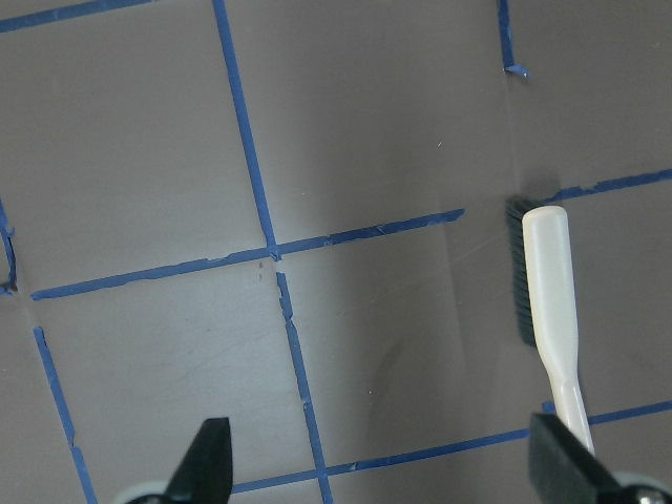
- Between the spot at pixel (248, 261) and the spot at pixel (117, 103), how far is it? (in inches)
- 7.2 in
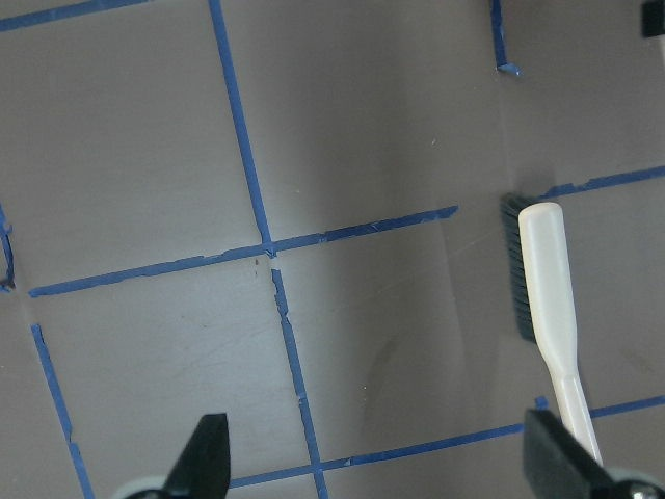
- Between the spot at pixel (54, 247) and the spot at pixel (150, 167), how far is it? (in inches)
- 4.8 in
